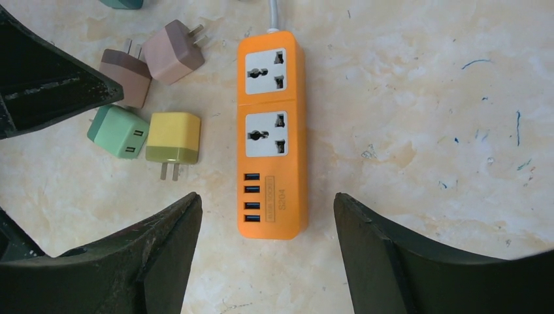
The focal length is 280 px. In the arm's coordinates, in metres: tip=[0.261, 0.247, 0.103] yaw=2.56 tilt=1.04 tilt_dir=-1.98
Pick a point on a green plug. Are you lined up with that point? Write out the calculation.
Green plug: at (118, 131)
Where the gripper would land, going straight down: (293, 199)
Error right in the image ≈ -0.166 m
Error up in the image ≈ 0.062 m
Image right, in the arm's axes = (cos(yaw), sin(yaw)) = (cos(2.56), sin(2.56)) = (-0.836, 0.549)
Image up, in the arm's axes = (-sin(yaw), cos(yaw)) = (-0.549, -0.836)
Move = error right × image right + error up × image up = -0.166 × (-0.836, 0.549) + 0.062 × (-0.549, -0.836) = (0.105, -0.143) m
New position = tip + move = (0.261, 0.247) + (0.105, -0.143) = (0.366, 0.104) m
Distance to move = √(0.105² + (-0.143)²) = 0.177 m
Lined up (within 0.02 m)? 0.177 ≥ 0.02, so no
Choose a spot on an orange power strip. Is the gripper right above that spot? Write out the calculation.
Orange power strip: at (272, 153)
Where the gripper would land, going straight down: (293, 199)
Error right in the image ≈ -0.015 m
Error up in the image ≈ 0.034 m
Image right, in the arm's axes = (cos(yaw), sin(yaw)) = (cos(2.56), sin(2.56)) = (-0.836, 0.549)
Image up, in the arm's axes = (-sin(yaw), cos(yaw)) = (-0.549, -0.836)
Move = error right × image right + error up × image up = -0.015 × (-0.836, 0.549) + 0.034 × (-0.549, -0.836) = (-0.006, -0.037) m
New position = tip + move = (0.261, 0.247) + (-0.006, -0.037) = (0.255, 0.210) m
Distance to move = √((-0.006)² + (-0.037)²) = 0.037 m
Lined up (within 0.02 m)? 0.037 ≥ 0.02, so no
